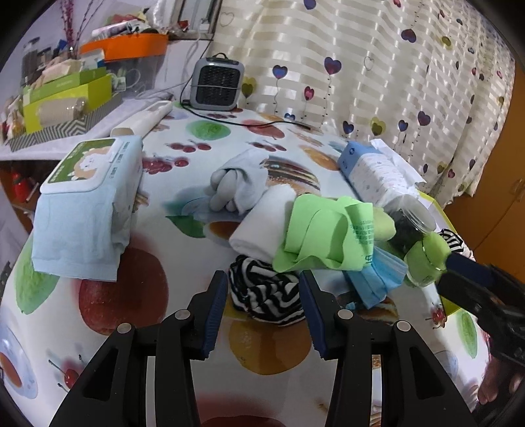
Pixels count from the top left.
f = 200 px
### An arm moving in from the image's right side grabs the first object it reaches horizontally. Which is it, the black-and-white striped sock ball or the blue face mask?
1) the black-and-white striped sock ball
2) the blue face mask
2

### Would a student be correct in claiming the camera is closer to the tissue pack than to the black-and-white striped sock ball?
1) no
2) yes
1

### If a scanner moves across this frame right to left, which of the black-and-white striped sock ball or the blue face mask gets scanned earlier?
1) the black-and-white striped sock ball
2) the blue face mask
2

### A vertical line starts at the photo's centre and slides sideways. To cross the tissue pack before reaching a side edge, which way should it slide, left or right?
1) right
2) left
1

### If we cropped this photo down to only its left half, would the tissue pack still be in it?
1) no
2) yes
1

